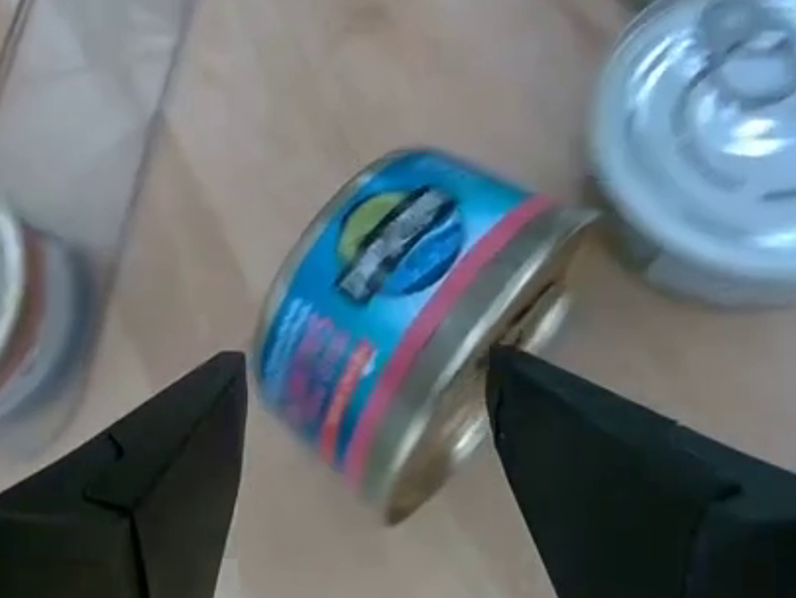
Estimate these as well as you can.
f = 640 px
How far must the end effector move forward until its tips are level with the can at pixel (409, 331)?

0.8 centimetres.

